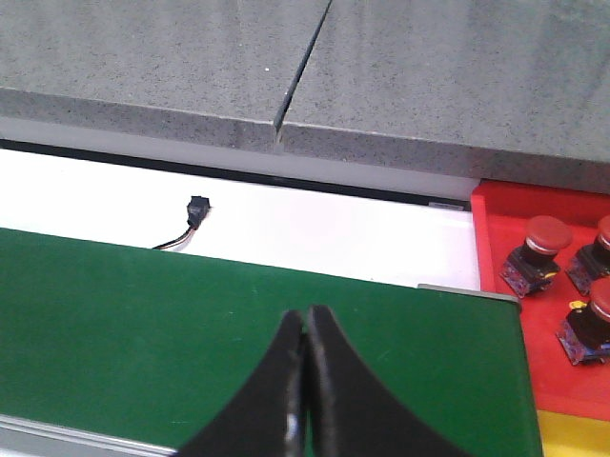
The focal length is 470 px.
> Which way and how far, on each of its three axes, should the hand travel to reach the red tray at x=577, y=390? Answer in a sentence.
It's 21.8 cm to the right, 19.4 cm down and 21.3 cm forward.
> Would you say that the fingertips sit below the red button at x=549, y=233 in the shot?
Yes.
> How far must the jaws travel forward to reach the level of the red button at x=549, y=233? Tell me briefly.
Estimated 27.4 cm.
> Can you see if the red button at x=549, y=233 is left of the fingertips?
no
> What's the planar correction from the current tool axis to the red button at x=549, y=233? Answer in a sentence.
To center the red button at x=549, y=233 on the tool axis, the gripper moves 20.4 cm to the right and 8.2 cm down.
